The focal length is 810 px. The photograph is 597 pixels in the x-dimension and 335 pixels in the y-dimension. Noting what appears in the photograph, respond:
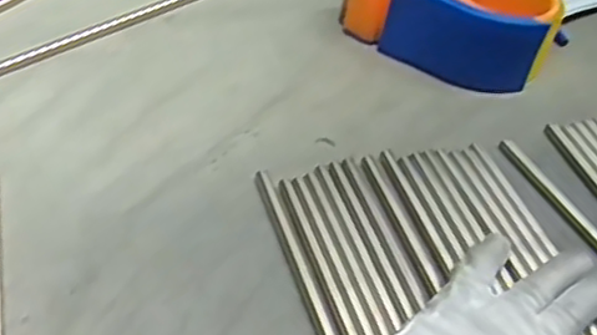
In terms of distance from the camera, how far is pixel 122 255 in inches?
17.01

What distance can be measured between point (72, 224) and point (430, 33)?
267mm

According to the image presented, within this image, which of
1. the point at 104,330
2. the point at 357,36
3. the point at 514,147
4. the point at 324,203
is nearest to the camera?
the point at 104,330

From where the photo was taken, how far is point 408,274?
0.440m

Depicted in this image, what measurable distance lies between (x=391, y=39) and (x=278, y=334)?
0.243m

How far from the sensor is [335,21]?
1.946ft

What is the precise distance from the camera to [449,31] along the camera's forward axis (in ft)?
1.777

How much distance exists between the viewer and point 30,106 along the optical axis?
0.498 m

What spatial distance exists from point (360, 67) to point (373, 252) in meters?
0.163

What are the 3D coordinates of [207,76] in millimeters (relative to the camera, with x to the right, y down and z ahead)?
(-61, -61, 535)

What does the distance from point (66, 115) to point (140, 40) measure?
0.083 m

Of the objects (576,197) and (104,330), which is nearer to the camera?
(104,330)

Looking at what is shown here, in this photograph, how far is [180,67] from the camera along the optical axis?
53.6 cm

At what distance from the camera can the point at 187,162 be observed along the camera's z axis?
48.1cm

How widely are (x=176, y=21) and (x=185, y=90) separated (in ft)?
0.245

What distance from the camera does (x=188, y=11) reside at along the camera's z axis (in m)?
0.581

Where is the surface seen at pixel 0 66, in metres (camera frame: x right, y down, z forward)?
(-0.198, -0.067, 0.527)

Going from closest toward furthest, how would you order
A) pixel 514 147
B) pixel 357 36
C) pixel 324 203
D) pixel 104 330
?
pixel 104 330, pixel 324 203, pixel 514 147, pixel 357 36

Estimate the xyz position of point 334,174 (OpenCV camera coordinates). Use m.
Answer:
(0.021, 0.004, 0.482)

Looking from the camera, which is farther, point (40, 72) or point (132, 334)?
point (40, 72)

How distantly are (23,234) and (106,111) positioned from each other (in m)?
0.103

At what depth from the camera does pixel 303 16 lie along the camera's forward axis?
0.600m
